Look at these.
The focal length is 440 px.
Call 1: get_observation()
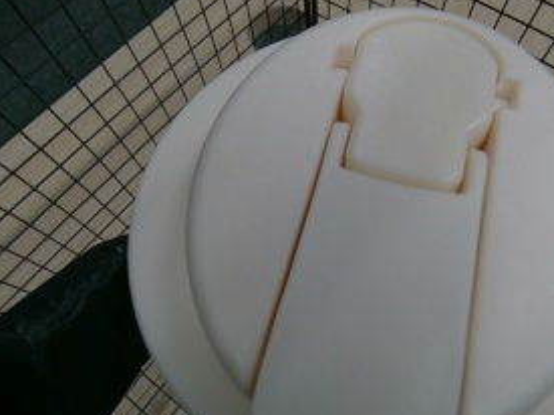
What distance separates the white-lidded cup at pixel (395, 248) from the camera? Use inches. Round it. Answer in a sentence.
In this image, the depth of the white-lidded cup at pixel (395, 248) is roughly 2 in.
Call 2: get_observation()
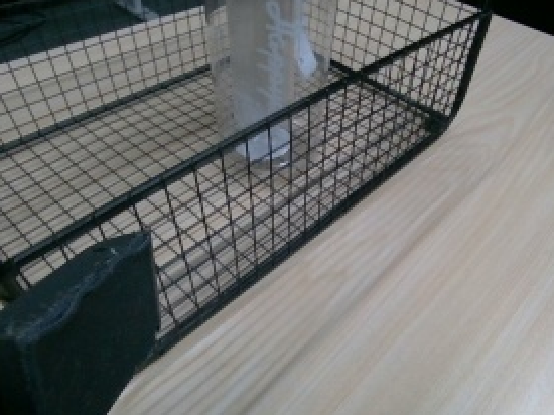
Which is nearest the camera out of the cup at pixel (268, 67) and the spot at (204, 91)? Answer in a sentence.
In the comparison between the cup at pixel (268, 67) and the spot at (204, 91), the closer to the camera is the cup at pixel (268, 67).
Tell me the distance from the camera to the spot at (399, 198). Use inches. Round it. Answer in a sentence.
The distance between the lens and the spot at (399, 198) is 12 in.
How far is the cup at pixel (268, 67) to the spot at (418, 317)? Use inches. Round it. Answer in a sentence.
The direct distance between the cup at pixel (268, 67) and the spot at (418, 317) works out to 6 in.
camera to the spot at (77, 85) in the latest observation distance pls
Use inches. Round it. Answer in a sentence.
Relative to the camera, the spot at (77, 85) in the latest observation sits at a depth of 15 in.
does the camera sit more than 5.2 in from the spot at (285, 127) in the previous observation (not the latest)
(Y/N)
N.
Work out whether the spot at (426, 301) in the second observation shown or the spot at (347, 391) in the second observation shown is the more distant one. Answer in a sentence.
Comparing the spot at (426, 301) in the second observation shown with the spot at (347, 391) in the second observation shown, the object at greater depth is the spot at (426, 301) in the second observation shown.
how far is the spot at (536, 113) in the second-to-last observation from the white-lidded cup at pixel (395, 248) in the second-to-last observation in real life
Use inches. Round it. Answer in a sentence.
From the white-lidded cup at pixel (395, 248) in the second-to-last observation to the spot at (536, 113) in the second-to-last observation it is 1 in.
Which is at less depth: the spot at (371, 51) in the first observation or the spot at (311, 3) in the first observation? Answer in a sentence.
Comparing the spot at (371, 51) in the first observation and the spot at (311, 3) in the first observation, the smaller distance from the camera belongs to the spot at (371, 51) in the first observation.
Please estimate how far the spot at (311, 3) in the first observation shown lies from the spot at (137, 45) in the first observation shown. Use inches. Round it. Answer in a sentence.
The 3D distance between the spot at (311, 3) in the first observation shown and the spot at (137, 45) in the first observation shown comes to 6 in.
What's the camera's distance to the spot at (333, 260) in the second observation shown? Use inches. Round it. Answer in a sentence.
The picture puts the spot at (333, 260) in the second observation shown at a depth of 11 in.
